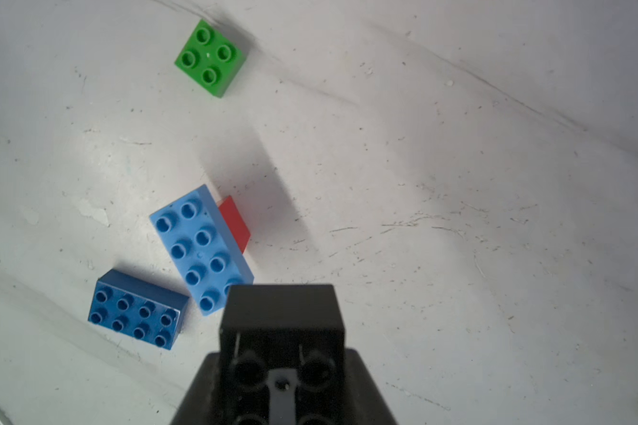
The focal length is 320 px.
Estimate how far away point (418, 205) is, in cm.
22.9
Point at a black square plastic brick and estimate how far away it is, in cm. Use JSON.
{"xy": [280, 310], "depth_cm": 8.5}
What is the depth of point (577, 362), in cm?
24.2
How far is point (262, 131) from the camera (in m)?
0.23
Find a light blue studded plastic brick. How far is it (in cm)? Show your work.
Position in the image: (196, 250)
Edge pixels: (175, 266), (232, 235)
Apparent span = √((232 - 175)² + (266 - 235)²) = 65 px
True span ≈ 3.6 cm
Distance = focal length · true span / apparent span = 320 · 3.6 / 65 = 17.7 cm
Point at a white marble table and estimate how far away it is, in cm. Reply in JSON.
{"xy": [471, 156], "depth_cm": 22.2}
